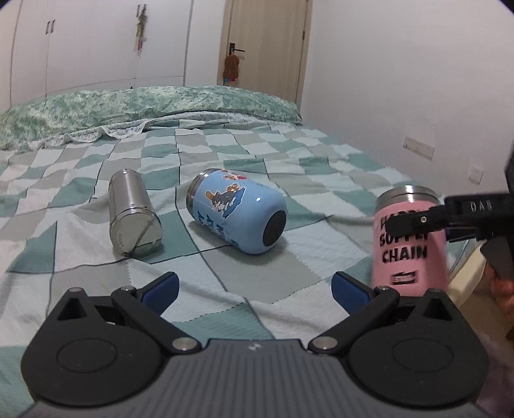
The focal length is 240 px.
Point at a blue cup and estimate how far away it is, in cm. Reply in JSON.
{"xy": [243, 211], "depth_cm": 25.7}
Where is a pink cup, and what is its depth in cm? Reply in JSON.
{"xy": [409, 264], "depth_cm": 16.4}
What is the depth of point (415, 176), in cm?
139.6
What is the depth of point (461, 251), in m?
0.286
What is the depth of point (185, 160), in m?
0.543
